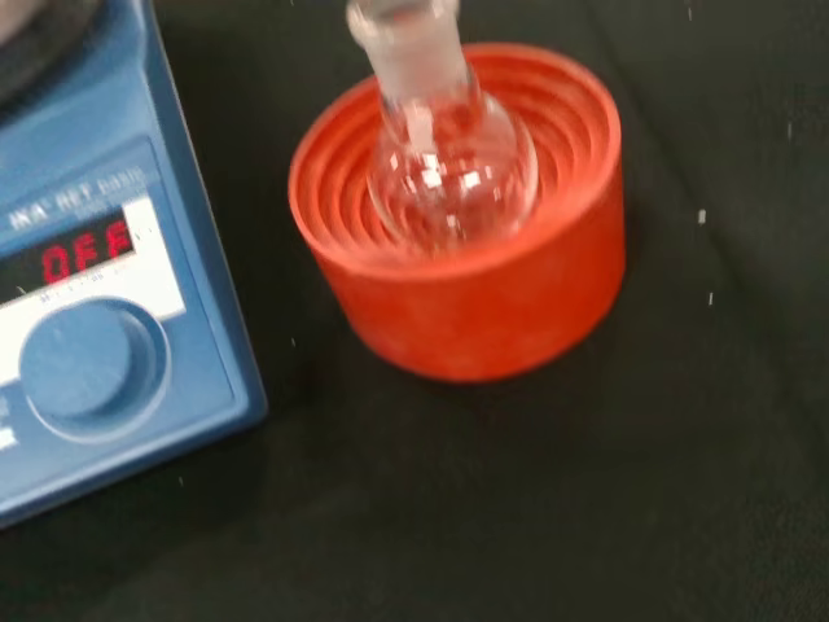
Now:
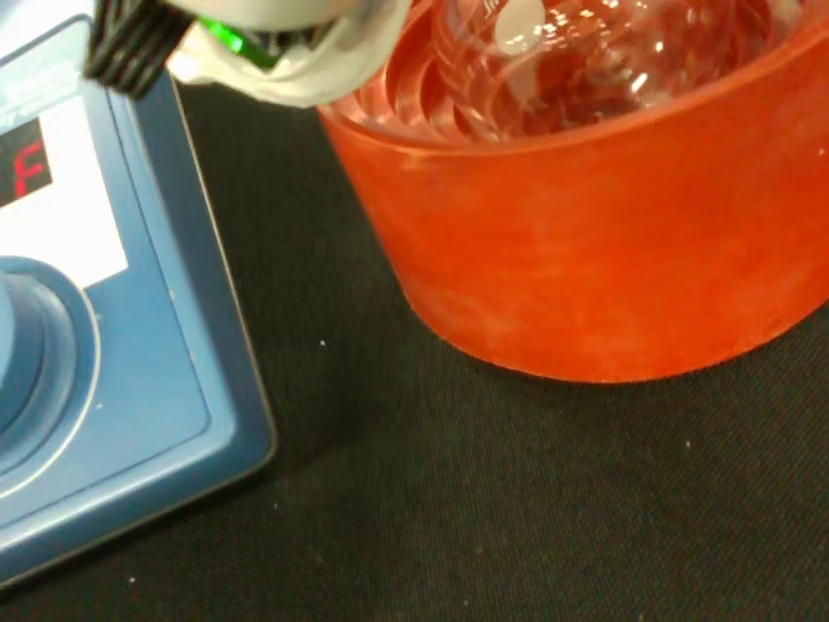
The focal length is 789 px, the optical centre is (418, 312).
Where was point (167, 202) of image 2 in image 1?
[206, 267]
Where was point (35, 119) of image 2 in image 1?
[119, 206]
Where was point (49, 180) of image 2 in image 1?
[133, 250]
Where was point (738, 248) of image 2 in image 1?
[517, 321]
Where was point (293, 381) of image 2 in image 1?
[275, 366]
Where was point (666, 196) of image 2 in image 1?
[476, 301]
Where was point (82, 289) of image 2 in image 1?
[157, 319]
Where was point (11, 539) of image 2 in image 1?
[124, 459]
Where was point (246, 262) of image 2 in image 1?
[243, 279]
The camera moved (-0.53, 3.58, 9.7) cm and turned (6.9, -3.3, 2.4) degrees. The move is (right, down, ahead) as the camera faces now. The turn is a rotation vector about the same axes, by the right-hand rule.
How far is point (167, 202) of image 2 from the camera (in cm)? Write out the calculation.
Match in image 1: (206, 267)
Lens distortion: small
With the camera's turn undone = (206, 267) rotated by (-6.9, 3.3, -2.4) degrees = (254, 370)
Shift in y = 370 - 202 = 168 px
Pixels from centre = 370 - 312 = 58 px
Depth = (focal length · move down - pixels from centre · move ahead) / shift = (789 · 3.58 - 58 · 9.7) / 168 = (2824.62 - 562.6) / 168 = 2262.02 / 168 = 13.5 cm
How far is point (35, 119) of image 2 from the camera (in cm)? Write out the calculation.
Match in image 1: (119, 206)
Lens distortion: small
With the camera's turn undone = (119, 206) rotated by (-6.9, 3.3, -2.4) degrees = (170, 314)
Shift in y = 314 - 119 = 195 px
Pixels from centre = 314 - 312 = 2 px
Depth = (focal length · move down - pixels from centre · move ahead) / shift = (789 · 3.58 - 2 · 9.7) / 195 = (2824.62 - 19.4) / 195 = 2805.22 / 195 = 14.4 cm
